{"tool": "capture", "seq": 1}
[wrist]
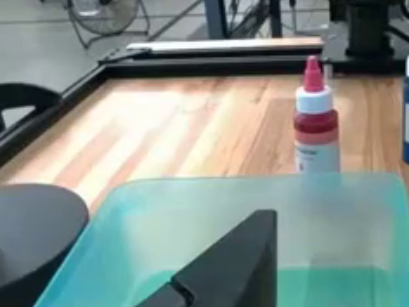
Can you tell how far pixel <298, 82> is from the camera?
Roughly 72.4 cm
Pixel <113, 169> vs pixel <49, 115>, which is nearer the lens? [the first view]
Pixel <113, 169>
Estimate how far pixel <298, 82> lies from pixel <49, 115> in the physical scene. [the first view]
Roughly 30.6 cm
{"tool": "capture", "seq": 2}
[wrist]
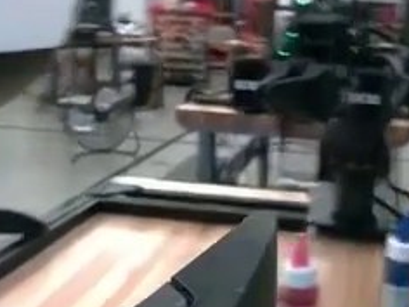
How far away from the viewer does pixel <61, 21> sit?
Roughly 36.0 cm
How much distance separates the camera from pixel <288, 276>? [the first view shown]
Roughly 37.2 cm
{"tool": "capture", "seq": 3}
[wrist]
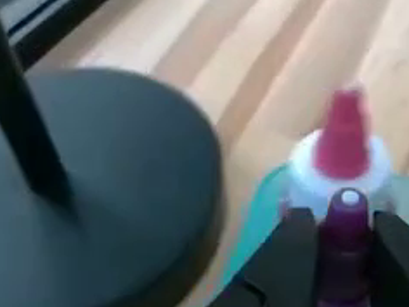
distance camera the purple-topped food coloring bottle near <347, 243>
Roughly 10.2 cm
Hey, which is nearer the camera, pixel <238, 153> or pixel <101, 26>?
Pixel <238, 153>
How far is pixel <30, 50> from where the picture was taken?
Roughly 36.1 cm
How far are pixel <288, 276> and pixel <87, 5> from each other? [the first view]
Roughly 502.5 cm
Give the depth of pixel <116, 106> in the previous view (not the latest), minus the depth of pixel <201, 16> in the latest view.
485.7 cm
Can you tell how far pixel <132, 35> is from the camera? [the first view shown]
Roughly 460.4 cm
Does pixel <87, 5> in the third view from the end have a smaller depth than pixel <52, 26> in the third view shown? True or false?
False
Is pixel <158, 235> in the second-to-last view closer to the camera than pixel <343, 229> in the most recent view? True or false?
False
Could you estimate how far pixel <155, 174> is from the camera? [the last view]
Roughly 25.0 cm
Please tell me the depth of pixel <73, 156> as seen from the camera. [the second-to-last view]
Roughly 478.6 cm
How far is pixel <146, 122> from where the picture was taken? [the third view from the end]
Roughly 66.9 cm
